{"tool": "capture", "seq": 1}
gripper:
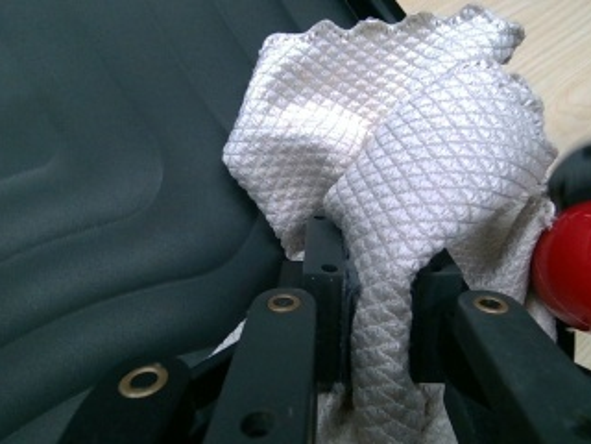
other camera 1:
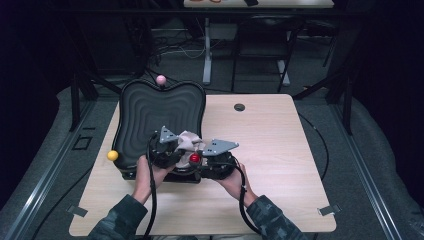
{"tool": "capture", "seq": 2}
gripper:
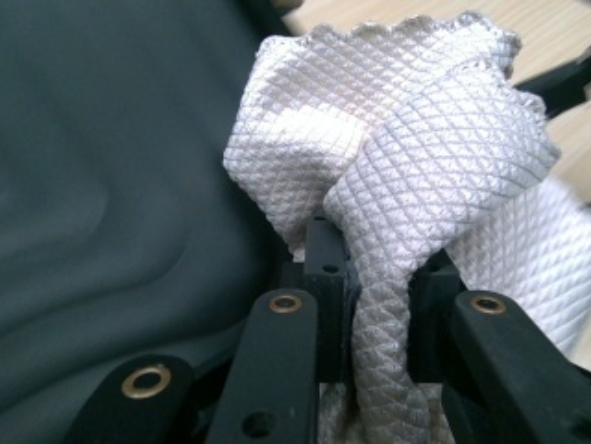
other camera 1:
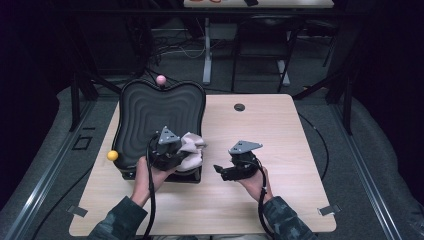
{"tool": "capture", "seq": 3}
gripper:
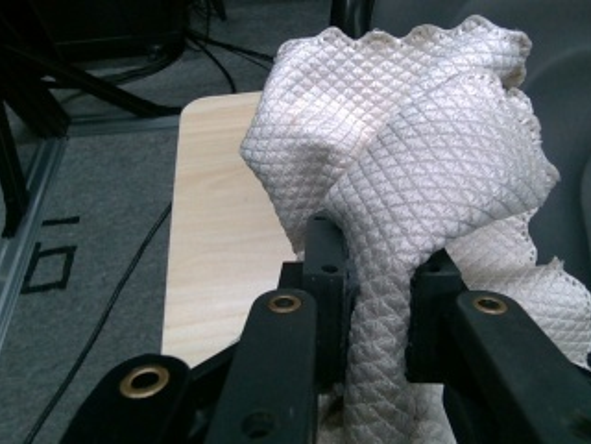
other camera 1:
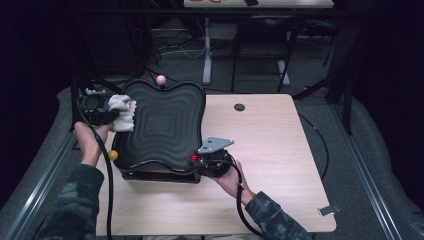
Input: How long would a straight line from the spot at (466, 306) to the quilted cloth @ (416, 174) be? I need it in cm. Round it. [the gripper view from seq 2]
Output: 3 centimetres
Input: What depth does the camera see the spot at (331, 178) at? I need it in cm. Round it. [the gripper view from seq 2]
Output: 11 centimetres
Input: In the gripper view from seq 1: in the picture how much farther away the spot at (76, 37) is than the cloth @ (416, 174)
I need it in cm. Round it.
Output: 8 centimetres
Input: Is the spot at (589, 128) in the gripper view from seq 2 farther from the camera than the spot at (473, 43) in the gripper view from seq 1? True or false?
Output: True
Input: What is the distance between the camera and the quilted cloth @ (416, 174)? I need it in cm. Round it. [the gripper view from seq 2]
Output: 8 centimetres
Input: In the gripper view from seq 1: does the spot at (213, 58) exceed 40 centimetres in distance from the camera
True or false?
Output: False
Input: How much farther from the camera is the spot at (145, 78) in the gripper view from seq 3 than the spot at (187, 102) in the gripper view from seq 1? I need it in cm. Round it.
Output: 125 centimetres
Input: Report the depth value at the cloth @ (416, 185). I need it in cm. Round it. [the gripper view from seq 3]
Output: 8 centimetres
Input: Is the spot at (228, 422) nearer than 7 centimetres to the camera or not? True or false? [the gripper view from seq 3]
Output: True
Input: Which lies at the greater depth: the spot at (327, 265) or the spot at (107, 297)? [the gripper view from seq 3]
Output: The spot at (107, 297)
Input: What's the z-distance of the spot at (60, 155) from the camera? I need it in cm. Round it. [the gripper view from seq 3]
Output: 125 centimetres
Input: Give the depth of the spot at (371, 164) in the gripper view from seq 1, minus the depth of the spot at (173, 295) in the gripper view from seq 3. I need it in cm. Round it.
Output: -22 centimetres
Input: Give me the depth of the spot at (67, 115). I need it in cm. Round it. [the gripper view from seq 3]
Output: 131 centimetres
